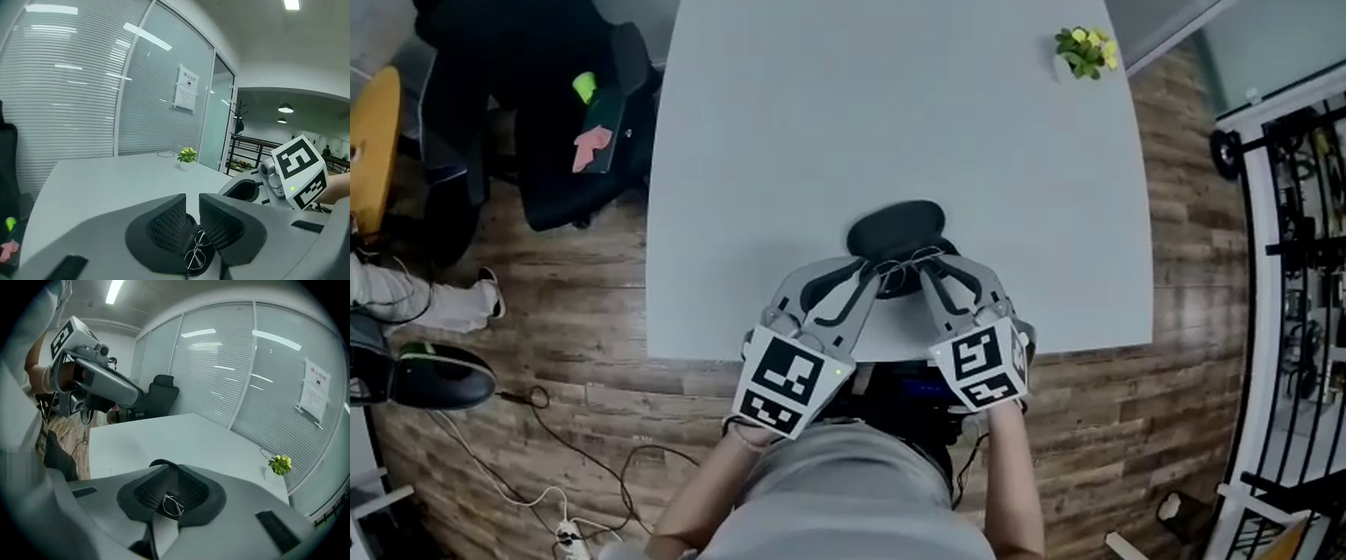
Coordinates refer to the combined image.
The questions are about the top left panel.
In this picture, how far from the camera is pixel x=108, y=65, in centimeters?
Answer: About 63.7 cm.
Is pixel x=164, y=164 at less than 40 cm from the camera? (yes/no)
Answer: No.
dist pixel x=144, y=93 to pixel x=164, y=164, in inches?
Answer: About 24.2 in.
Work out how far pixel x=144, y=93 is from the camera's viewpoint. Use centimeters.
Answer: About 87.0 cm.
